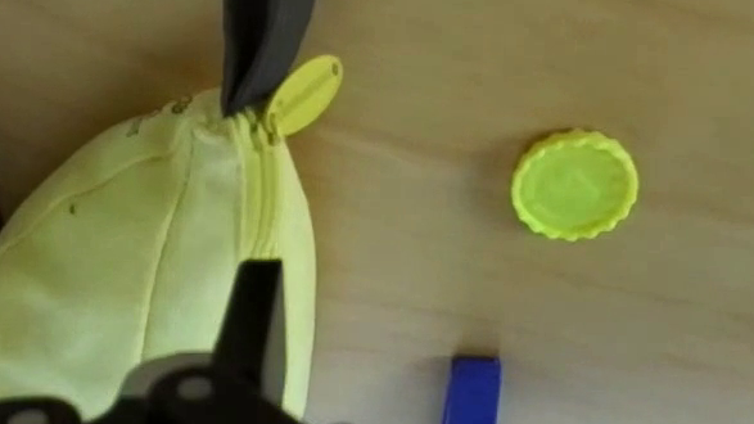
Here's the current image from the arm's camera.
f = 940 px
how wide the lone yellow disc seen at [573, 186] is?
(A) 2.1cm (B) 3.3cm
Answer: (B)
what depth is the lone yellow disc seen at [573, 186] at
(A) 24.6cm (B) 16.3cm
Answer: (A)
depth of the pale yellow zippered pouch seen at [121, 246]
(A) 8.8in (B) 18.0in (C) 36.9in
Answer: (A)
